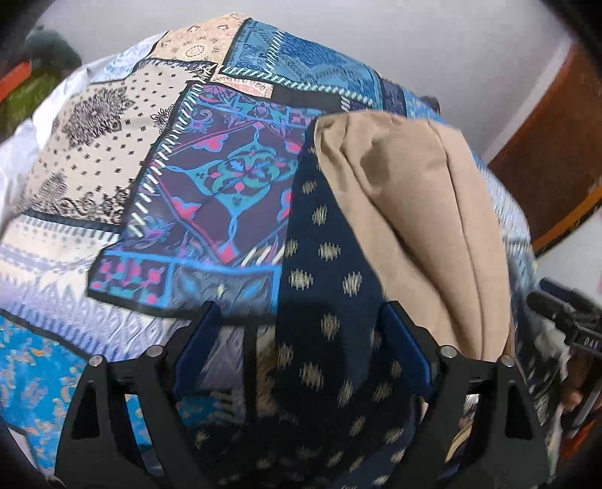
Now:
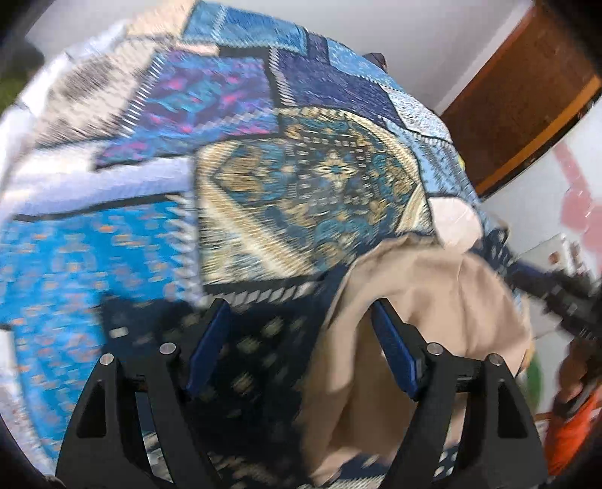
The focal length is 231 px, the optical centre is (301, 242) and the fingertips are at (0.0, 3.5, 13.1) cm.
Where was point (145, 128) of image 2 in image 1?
[160, 219]
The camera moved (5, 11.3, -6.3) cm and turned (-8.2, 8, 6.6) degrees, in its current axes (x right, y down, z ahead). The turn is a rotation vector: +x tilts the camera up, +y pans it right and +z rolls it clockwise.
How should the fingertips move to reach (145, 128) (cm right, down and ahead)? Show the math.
Match in image 1: (160, 219)
Lens distortion: too large to triangulate
Depth by eye ≈ 20.6 cm
Right of the camera ≈ -18.8 cm
Down from the camera ≈ -13.7 cm
From the fingertips = (right, down, depth) − fingertips = (-18.8, -13.7, 20.6) − (0.0, 3.5, 13.1) = (-18.8, -17.2, 7.5) cm
Would the fingertips close on that exact spot? no
